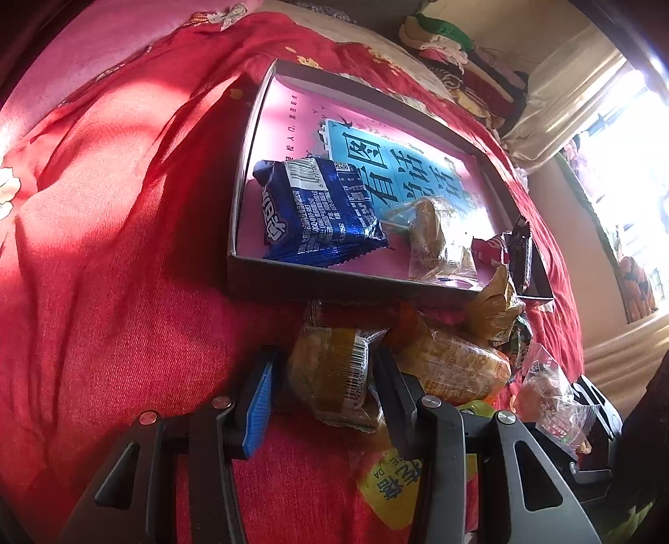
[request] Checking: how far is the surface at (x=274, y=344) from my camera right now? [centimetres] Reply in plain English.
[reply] Depth: 11.1 centimeters.
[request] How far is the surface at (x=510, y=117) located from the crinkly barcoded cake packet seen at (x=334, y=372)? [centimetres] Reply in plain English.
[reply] Around 202.2 centimeters.
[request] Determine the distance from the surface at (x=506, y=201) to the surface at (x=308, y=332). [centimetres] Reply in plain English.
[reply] Best guess: 30.8 centimeters.
